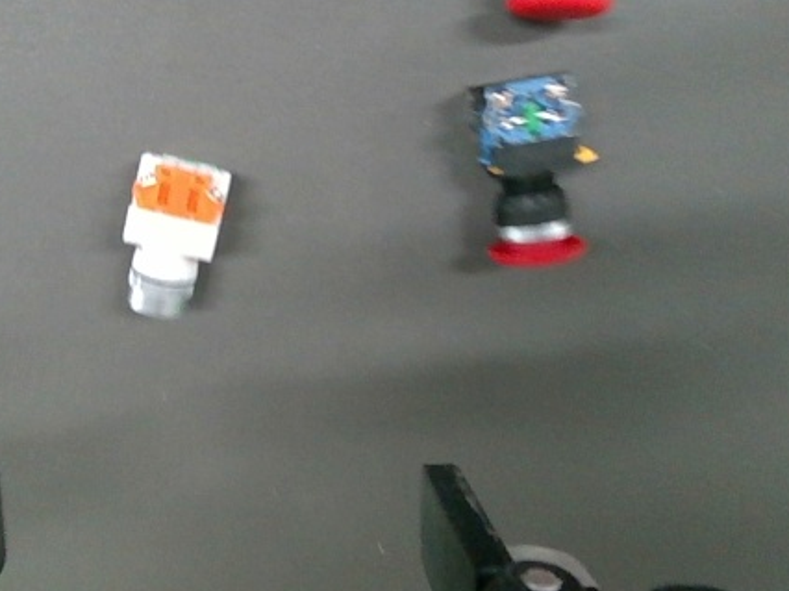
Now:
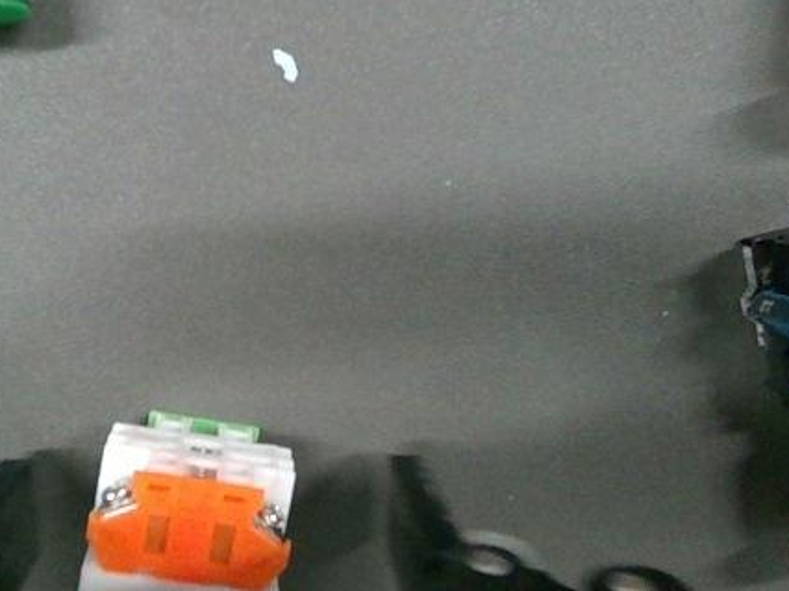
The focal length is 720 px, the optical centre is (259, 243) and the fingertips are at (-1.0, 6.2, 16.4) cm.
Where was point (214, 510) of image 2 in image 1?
[190, 186]
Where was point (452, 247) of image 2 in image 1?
[317, 82]
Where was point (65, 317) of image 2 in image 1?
[125, 103]
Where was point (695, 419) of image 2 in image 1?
[441, 182]
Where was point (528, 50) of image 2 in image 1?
out of view
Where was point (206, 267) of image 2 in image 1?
[194, 82]
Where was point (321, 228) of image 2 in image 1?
[251, 67]
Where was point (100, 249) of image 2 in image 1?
[144, 70]
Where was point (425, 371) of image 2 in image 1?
[301, 145]
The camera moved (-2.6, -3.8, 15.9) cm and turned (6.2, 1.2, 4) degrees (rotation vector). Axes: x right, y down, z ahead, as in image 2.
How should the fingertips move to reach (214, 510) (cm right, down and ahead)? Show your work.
In image 1: (190, 186)
Lens distortion: small
With the camera's turn undone = (190, 186) rotated by (-6.2, -1.2, -4) degrees = (174, 269)
Parallax in y = 269 − 510 = -241 px
Pixels from centre = 269 − 243 = 26 px
Depth = (focal length × move down − pixels from centre × move ahead) / parallax = (720 × (-3.8) − 26 × 15.9) / (-241) = (-2736 − 413.4) / (-241) = -3149.4 / (-241) = 13.1 cm
Right of the camera = (x − centre x) × depth / focal length = (214 − 259) × 13.1 / 720 = -0.8 cm
Down from the camera = (y − centre y) × depth / focal length = (510 − 243) × 13.1 / 720 = 4.9 cm
From the fingertips = (right, down, depth) − fingertips = (-0.8, 4.9, 13.1) − (-1.0, 6.2, 16.4) = (0.2, -1.3, -3.3) cm
Is that point where the fingertips would close? maybe
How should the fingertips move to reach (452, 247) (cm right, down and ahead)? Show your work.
In image 1: (317, 82)
Lens distortion: small
With the camera's turn undone = (317, 82) rotated by (-6.2, -1.2, -4) degrees = (292, 159)
Parallax in x = 292 − 452 = -160 px
Pixels from centre = 292 − 259 = 33 px
Depth = (focal length × move right − pixels from centre × move ahead) / parallax = (720 × (-2.6) − 33 × 15.9) / (-160) = (-1872 − 524.7) / (-160) = -2396.7 / (-160) = 15.0 cm
Right of the camera = (x − centre x) × depth / focal length = (452 − 259) × 15.0 / 720 = 4.0 cm
Down from the camera = (y − centre y) × depth / focal length = (247 − 243) × 15.0 / 720 = 0.1 cm
From the fingertips = (right, down, depth) − fingertips = (4.0, 0.1, 15.0) − (-1.0, 6.2, 16.4) = (5.0, -6.1, -1.4) cm
Is that point where the fingertips would close? no
